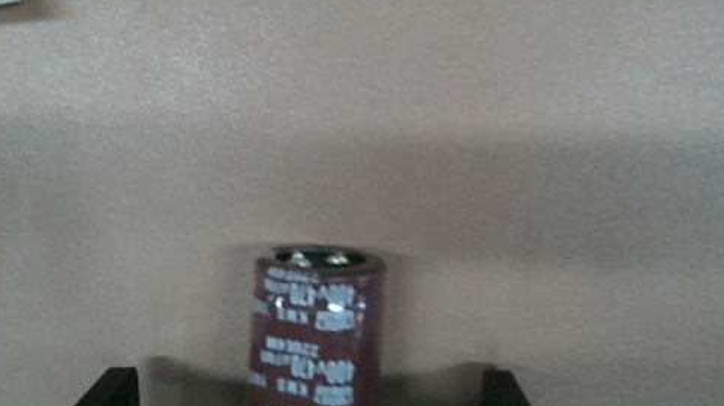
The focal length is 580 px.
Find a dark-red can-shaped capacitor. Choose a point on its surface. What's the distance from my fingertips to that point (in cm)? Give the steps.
Where the fingertips would meet: at (310, 401), depth: about 16.4 cm
Dark-red can-shaped capacitor: at (312, 372), depth: about 12.2 cm
Forward = object depth - fingertip depth = 12.2 - 16.4 = -4.2 cm
Right of the fingertips: about 0.3 cm
Down from the fingertips: about -2.2 cm
Straight-line distance = sqrt(forward^2 + right^2 + down^2) = sqrt((-4.2)^2 + 0.3^2 + (-2.2)^2) = 4.8 cm
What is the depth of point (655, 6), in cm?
13.6
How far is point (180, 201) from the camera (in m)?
0.149
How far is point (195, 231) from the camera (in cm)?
15.0
